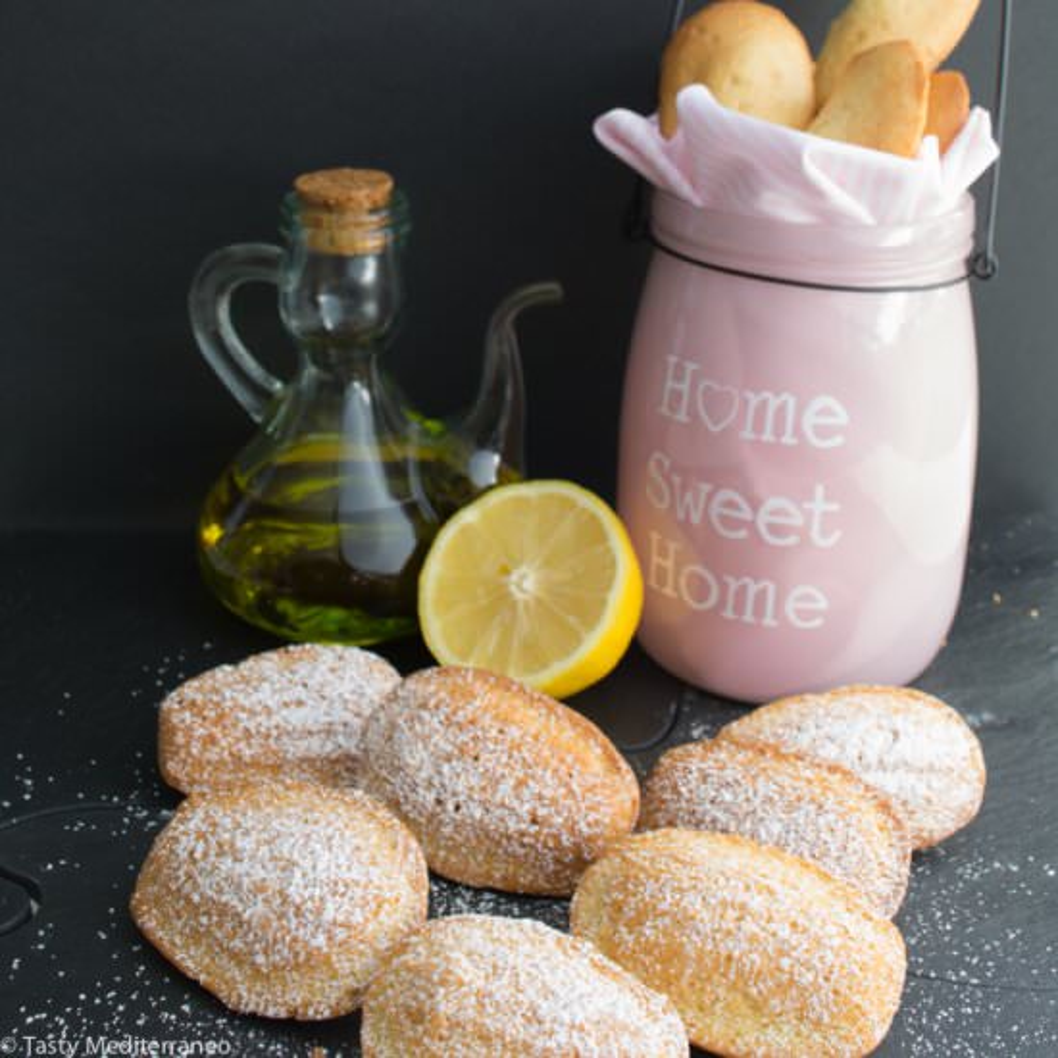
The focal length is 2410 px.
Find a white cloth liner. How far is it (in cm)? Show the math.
Position in the image: (795, 166)
Endpoints: (599, 139), (972, 181)
Apparent size = sqrt((972 - 599)**2 + (181 - 139)**2) = 375 px
Physical size ~ 10.7 cm
Distance from the camera = focal length * physical size / apparent size = 2410 * 10.7 / 375 = 68.8 cm
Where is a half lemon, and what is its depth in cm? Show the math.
Position in the image: (533, 587)
Endpoints: (420, 583), (641, 589)
Apparent size = sqrt((641 - 420)**2 + (589 - 583)**2) = 221 px
Physical size ~ 6.9 cm
Distance from the camera = focal length * physical size / apparent size = 2410 * 6.9 / 221 = 75.2 cm
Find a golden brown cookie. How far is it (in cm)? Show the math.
Position in the image: (281, 895)
Endpoints: (131, 903), (428, 891)
Apparent size = sqrt((428 - 131)**2 + (903 - 891)**2) = 297 px
Physical size ~ 7.8 cm
Distance from the camera = focal length * physical size / apparent size = 2410 * 7.8 / 297 = 63.3 cm
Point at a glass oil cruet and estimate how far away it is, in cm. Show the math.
Position in the image: (341, 424)
Endpoints: (333, 639), (352, 170)
Apparent size = sqrt((352 - 333)**2 + (639 - 170)**2) = 469 px
Physical size ~ 14.9 cm
Distance from the camera = focal length * physical size / apparent size = 2410 * 14.9 / 469 = 76.6 cm
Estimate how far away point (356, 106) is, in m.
0.79
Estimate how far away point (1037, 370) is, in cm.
84.1
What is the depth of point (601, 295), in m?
0.82
